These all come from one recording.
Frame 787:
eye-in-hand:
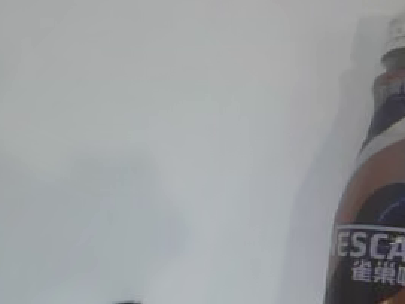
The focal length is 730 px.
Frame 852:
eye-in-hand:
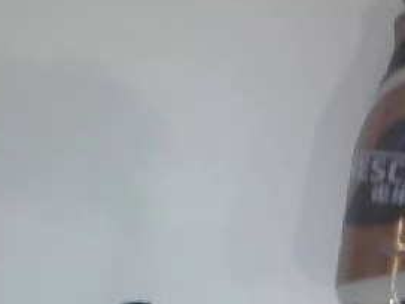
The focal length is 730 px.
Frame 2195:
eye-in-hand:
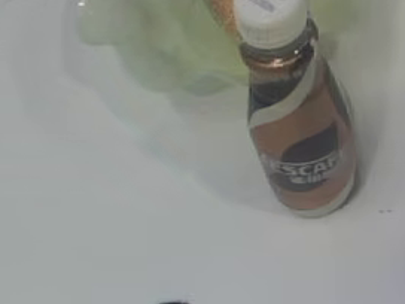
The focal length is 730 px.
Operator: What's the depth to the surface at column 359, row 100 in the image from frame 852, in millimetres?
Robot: 352 mm.
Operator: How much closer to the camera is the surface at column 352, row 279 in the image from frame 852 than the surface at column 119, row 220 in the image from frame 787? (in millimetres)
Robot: 57 mm.
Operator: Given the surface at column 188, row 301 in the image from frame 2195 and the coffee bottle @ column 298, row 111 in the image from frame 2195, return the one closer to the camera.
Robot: The coffee bottle @ column 298, row 111 in the image from frame 2195.
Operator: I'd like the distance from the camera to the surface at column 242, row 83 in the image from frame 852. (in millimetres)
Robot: 368 mm.
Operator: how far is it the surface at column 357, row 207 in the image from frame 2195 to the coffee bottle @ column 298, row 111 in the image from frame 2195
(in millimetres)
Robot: 107 mm.
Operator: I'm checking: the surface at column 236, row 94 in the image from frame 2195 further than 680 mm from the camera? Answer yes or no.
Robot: No.
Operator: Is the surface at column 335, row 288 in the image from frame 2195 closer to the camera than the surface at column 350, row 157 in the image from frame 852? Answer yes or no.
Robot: No.
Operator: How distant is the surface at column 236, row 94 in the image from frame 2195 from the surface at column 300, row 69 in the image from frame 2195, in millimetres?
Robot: 171 mm.
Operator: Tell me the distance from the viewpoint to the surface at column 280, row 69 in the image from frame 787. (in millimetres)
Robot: 347 mm.
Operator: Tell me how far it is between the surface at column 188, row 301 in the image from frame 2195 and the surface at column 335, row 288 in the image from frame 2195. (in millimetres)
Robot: 88 mm.
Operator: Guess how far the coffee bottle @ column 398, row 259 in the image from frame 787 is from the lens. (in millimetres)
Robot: 264 mm.
